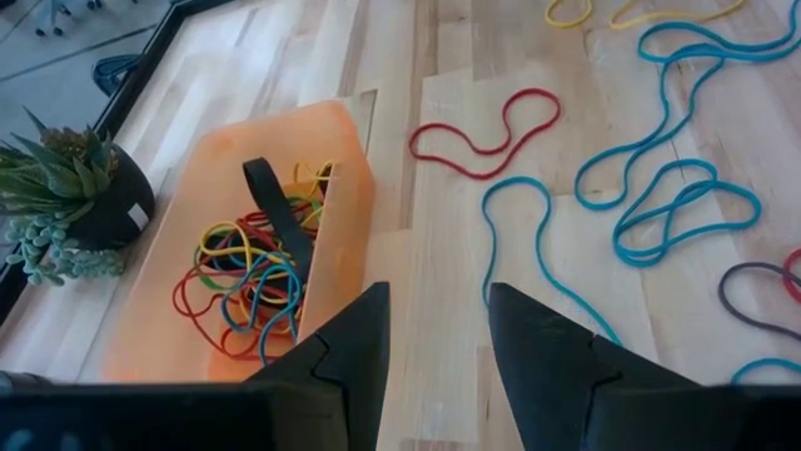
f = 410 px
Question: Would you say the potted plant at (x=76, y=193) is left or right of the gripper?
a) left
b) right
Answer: a)

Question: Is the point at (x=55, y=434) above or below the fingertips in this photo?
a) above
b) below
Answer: b)

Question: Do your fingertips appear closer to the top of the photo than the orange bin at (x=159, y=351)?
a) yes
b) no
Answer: a)

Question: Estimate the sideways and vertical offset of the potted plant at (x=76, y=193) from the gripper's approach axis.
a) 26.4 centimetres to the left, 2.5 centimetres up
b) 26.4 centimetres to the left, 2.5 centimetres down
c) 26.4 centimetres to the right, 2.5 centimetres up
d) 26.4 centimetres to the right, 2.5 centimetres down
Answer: b)

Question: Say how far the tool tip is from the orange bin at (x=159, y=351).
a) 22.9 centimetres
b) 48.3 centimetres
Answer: a)

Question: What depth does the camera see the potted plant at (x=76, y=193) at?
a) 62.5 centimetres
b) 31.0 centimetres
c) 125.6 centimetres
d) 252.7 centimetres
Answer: b)

